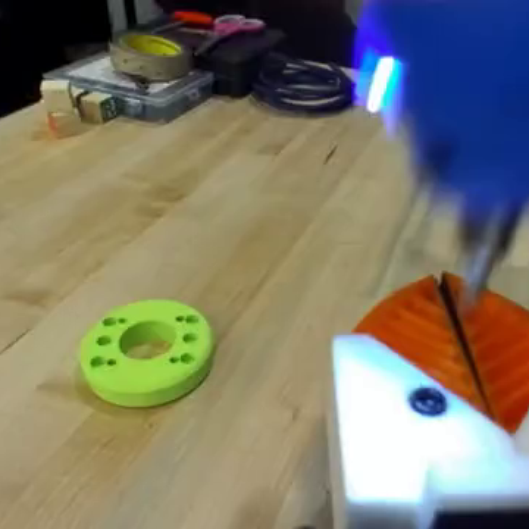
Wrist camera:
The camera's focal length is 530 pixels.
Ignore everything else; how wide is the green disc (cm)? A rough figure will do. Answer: 9
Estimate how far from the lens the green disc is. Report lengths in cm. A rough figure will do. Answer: 39
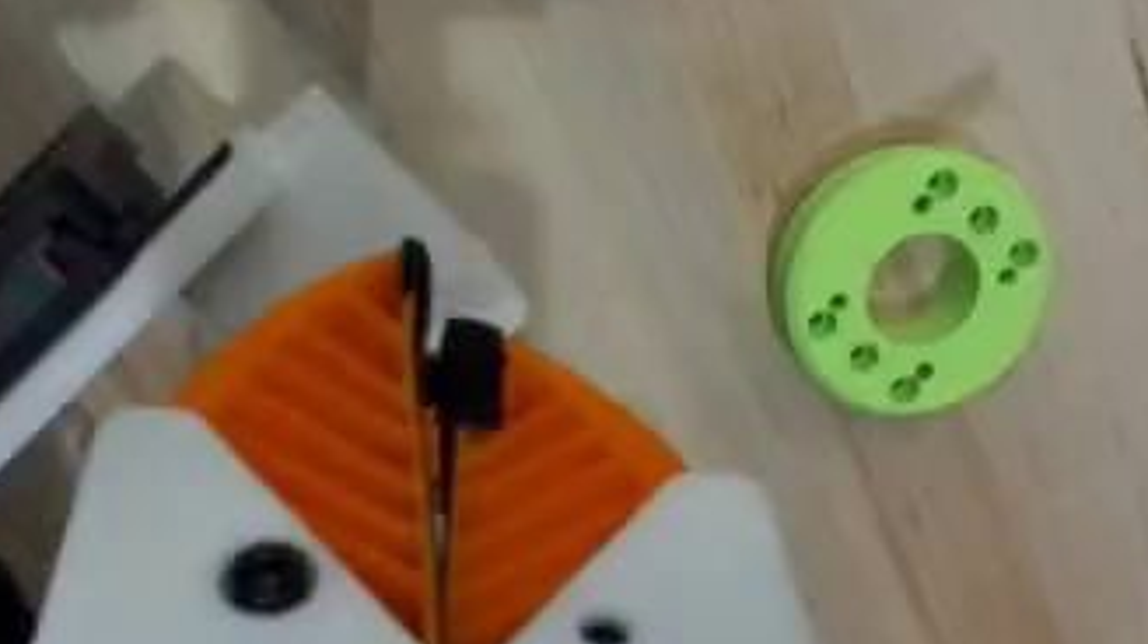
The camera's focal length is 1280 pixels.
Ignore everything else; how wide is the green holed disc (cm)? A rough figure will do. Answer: 9
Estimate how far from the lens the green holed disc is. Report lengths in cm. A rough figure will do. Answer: 41
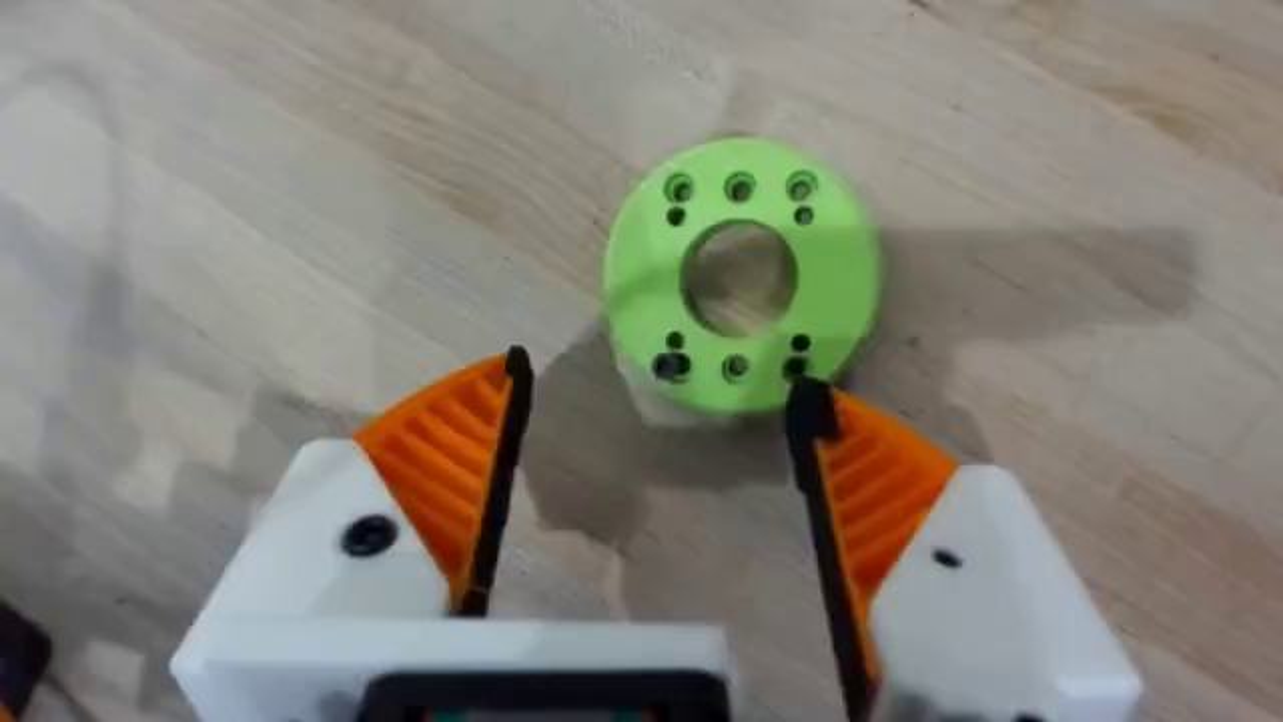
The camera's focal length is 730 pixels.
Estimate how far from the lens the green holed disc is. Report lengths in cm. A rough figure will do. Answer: 23
